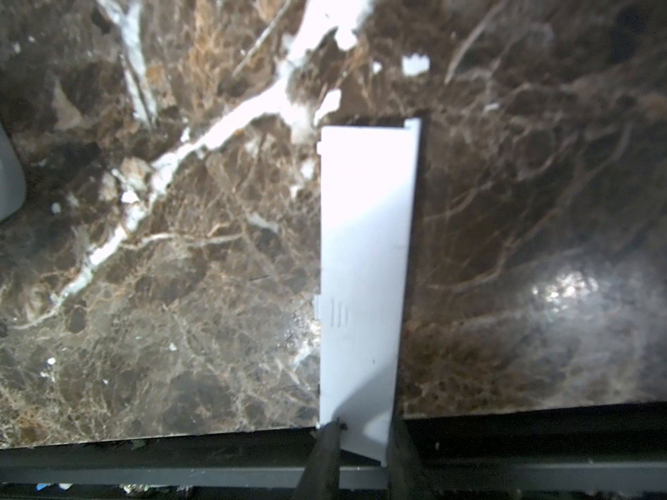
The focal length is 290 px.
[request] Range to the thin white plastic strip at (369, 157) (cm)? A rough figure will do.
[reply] 8
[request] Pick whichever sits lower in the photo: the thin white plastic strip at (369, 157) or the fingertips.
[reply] the fingertips
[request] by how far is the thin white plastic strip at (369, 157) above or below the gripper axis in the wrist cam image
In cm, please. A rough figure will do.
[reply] up: 8
